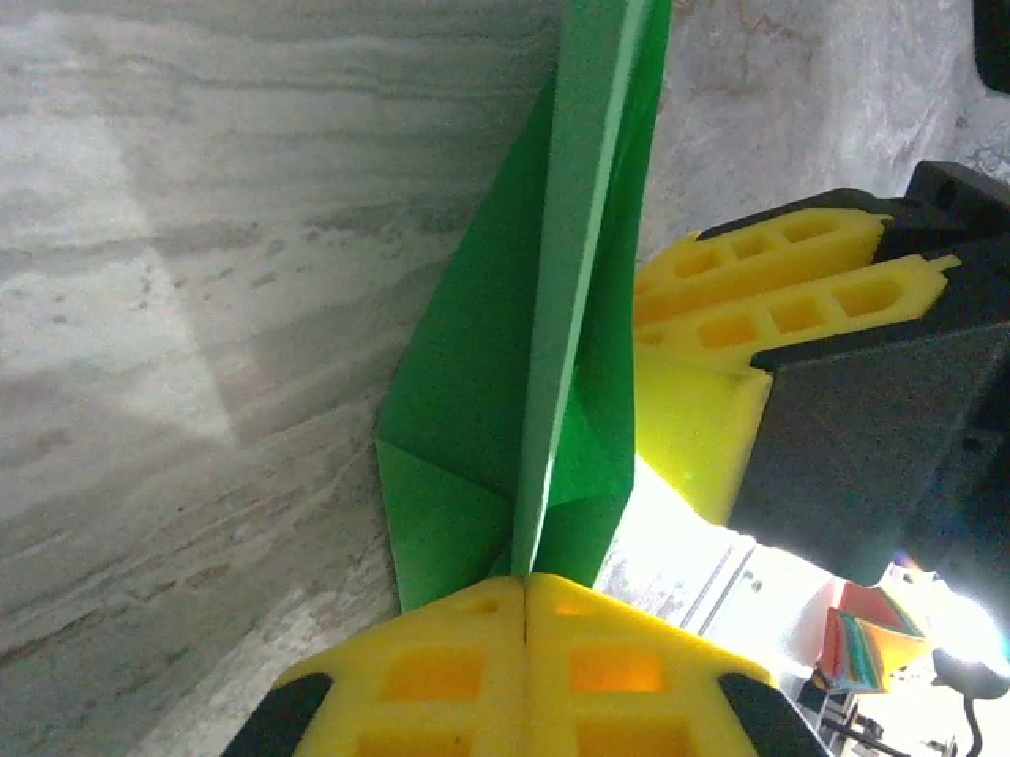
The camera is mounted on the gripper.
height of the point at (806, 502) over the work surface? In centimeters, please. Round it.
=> 5
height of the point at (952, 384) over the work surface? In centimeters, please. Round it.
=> 7
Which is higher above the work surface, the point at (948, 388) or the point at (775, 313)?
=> point at (948, 388)
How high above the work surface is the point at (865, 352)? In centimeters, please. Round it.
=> 6
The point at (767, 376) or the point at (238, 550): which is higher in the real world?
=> point at (767, 376)
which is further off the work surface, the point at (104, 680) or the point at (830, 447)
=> point at (830, 447)
